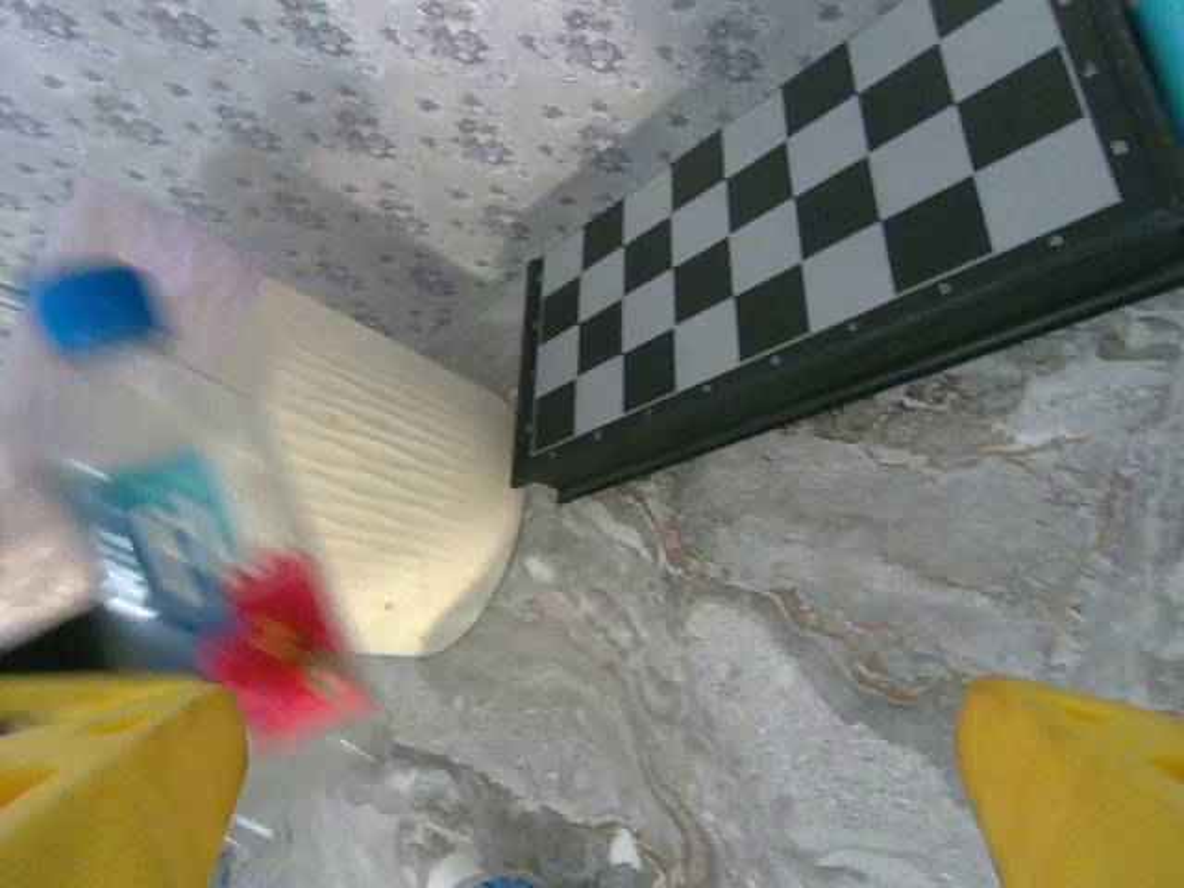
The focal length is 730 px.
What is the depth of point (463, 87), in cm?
48.2
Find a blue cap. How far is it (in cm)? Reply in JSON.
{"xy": [93, 309], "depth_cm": 19.3}
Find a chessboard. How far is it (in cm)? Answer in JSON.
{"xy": [870, 232], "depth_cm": 31.7}
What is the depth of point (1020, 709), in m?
0.081
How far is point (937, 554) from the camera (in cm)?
29.4
